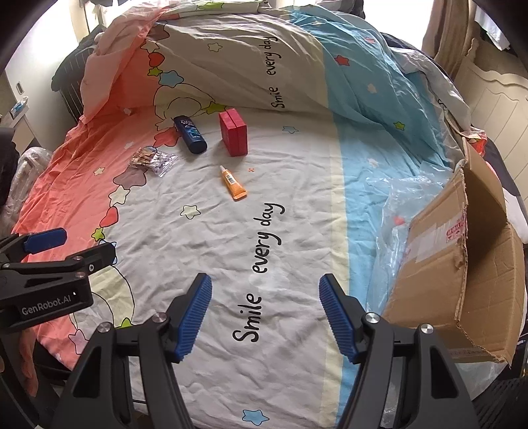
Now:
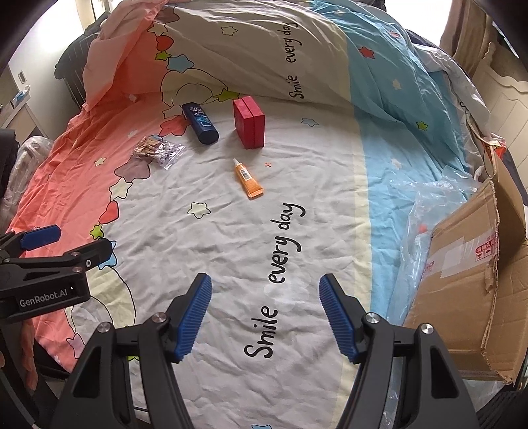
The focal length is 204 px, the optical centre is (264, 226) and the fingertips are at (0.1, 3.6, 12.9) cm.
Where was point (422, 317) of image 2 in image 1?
[401, 301]
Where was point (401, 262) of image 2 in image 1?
[377, 251]
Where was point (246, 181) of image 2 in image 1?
[231, 185]
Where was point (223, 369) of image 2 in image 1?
[214, 354]
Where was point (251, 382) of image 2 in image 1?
[240, 366]
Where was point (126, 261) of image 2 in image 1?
[125, 259]
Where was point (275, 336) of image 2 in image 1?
[260, 321]
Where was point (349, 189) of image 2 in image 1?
[326, 188]
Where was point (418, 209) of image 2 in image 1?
[392, 202]
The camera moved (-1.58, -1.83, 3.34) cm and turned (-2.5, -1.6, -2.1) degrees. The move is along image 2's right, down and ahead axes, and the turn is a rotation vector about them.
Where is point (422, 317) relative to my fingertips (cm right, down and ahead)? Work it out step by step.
In image 1: (401, 301)
Lens distortion: too large to triangulate
Depth ≈ 17.7 cm
Right of the camera ≈ 19.7 cm
Down from the camera ≈ 11.4 cm
From the fingertips = (right, down, depth) − fingertips = (19.7, 11.4, 17.7) − (0.1, 3.6, 12.9) = (19.6, 7.8, 4.8) cm
Between the fingers? no
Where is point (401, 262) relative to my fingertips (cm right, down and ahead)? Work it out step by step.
In image 1: (377, 251)
Lens distortion: too large to triangulate
Depth ≈ 24.8 cm
Right of the camera ≈ 20.2 cm
Down from the camera ≈ 5.3 cm
From the fingertips = (right, down, depth) − fingertips = (20.2, 5.3, 24.8) − (0.1, 3.6, 12.9) = (20.1, 1.7, 11.9) cm
Between the fingers? no
